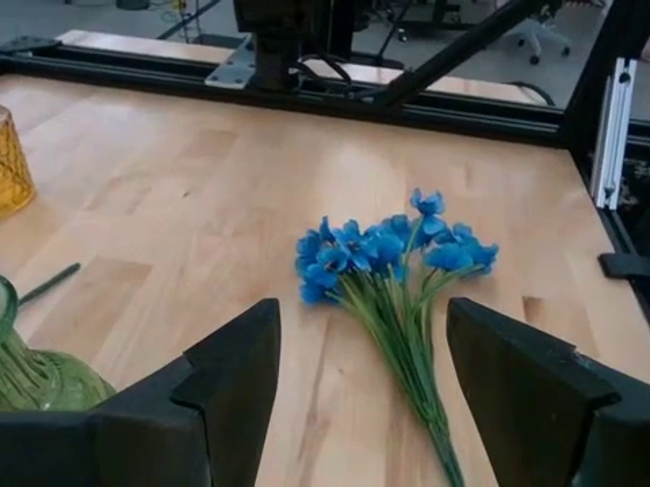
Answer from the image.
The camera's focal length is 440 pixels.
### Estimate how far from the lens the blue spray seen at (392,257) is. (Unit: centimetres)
Close to 31.2 centimetres.

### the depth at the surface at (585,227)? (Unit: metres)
Its depth is about 0.411 metres.

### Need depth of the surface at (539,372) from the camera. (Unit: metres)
0.068 metres.

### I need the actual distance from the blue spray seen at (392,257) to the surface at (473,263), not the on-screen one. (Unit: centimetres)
It's about 7.1 centimetres.

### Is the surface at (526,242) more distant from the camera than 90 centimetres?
No.

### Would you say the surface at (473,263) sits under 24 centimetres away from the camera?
No.

